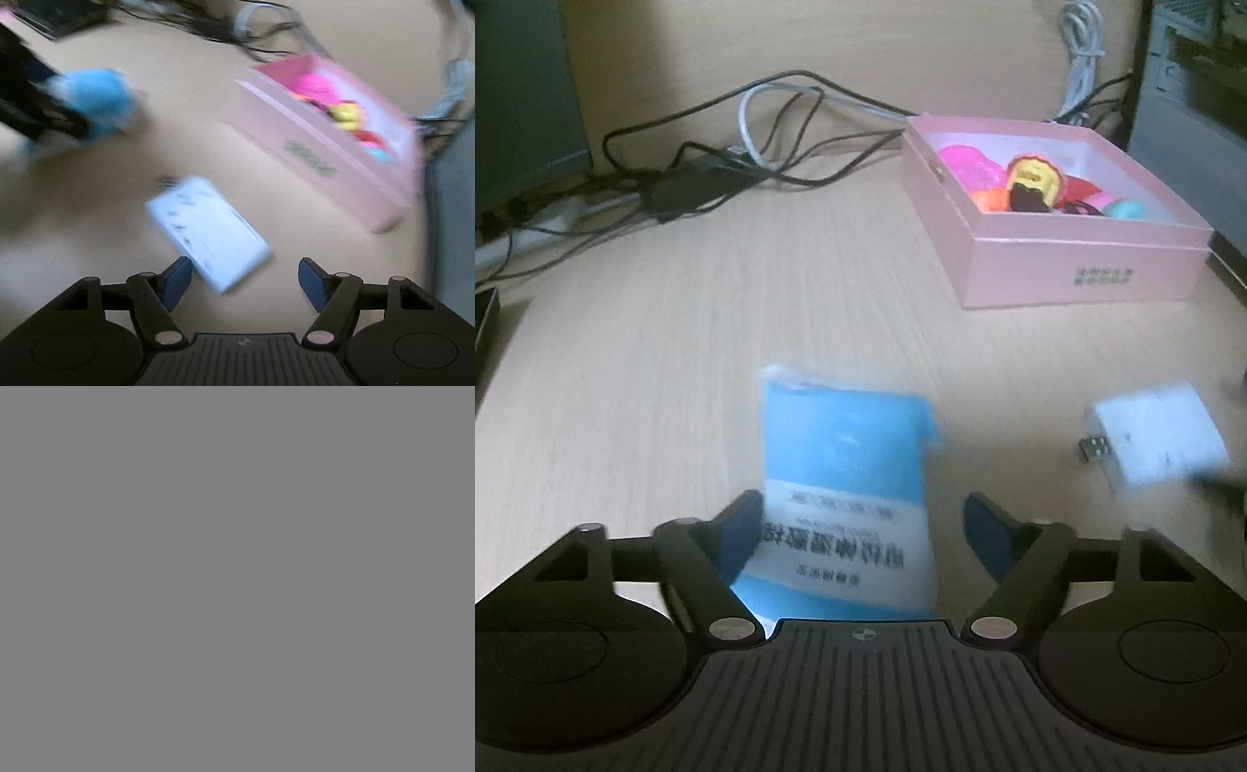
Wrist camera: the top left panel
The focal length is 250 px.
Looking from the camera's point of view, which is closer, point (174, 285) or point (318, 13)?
point (174, 285)

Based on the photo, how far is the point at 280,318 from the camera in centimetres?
16.8

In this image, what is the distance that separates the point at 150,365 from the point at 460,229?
0.281 metres

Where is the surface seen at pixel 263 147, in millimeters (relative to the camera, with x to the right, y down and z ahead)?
(26, -47, 264)

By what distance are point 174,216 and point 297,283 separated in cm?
10.6

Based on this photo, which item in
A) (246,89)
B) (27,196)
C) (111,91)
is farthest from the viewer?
(246,89)

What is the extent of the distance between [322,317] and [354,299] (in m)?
0.016

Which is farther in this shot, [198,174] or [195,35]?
[195,35]

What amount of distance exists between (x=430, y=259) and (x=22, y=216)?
378mm

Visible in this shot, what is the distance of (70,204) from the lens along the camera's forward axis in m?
0.172

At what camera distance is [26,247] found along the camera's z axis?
0.140 m

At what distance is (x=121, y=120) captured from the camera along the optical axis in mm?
213

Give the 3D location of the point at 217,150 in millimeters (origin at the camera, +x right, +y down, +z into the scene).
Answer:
(-19, -41, 249)

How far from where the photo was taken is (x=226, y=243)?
180 mm

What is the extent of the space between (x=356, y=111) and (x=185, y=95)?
0.216 m

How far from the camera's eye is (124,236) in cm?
17.2

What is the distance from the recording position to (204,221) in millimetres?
186

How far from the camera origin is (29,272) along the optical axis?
0.432 feet

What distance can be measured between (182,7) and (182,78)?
0.313 metres

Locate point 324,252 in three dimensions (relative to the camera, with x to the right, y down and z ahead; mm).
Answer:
(76, 52, 214)

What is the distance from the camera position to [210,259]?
17.1 cm

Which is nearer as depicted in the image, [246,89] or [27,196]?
[27,196]

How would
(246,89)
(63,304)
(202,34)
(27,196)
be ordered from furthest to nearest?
(202,34) > (246,89) > (27,196) > (63,304)
